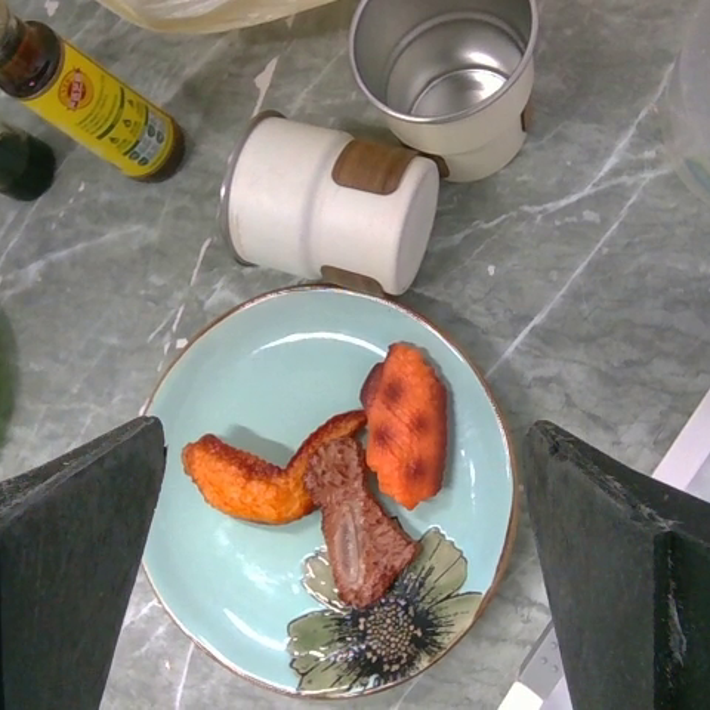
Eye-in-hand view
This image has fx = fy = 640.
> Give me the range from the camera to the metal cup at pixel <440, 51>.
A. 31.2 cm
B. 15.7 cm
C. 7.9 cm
A. 31.2 cm
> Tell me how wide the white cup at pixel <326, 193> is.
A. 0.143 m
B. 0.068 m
B. 0.068 m
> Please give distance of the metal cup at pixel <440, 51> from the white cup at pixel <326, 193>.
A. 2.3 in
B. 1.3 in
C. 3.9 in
C. 3.9 in
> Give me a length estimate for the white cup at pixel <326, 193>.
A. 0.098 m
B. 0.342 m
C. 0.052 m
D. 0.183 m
A. 0.098 m
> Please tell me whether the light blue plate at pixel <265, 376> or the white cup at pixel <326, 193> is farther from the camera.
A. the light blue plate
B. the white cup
A. the light blue plate
